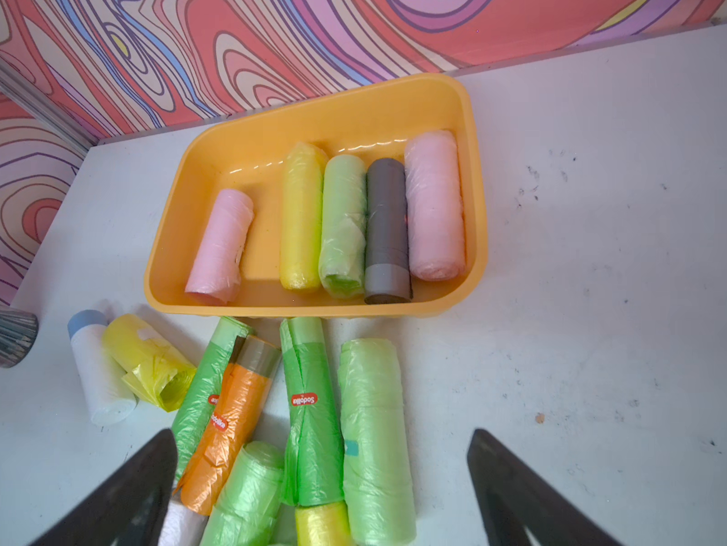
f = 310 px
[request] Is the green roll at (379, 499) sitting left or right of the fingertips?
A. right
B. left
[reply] A. right
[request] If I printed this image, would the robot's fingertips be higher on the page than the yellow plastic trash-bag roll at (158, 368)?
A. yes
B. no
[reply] B. no
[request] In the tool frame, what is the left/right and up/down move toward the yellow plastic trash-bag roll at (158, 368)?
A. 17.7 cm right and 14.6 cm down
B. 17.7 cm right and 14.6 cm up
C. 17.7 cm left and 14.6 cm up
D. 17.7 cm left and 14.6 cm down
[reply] D. 17.7 cm left and 14.6 cm down
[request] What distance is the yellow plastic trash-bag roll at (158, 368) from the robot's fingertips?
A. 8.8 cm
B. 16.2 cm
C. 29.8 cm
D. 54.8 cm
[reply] C. 29.8 cm
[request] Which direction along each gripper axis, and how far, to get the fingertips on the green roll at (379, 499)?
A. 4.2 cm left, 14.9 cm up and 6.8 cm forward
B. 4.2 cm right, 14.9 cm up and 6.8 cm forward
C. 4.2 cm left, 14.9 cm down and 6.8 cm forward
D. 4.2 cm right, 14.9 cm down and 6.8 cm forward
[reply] D. 4.2 cm right, 14.9 cm down and 6.8 cm forward
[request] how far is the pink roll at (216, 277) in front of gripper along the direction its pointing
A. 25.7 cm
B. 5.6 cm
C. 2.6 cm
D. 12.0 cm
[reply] A. 25.7 cm
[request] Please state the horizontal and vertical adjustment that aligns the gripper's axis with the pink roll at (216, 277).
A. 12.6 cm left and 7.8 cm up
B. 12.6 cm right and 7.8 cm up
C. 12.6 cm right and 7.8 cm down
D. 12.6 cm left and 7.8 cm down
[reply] D. 12.6 cm left and 7.8 cm down
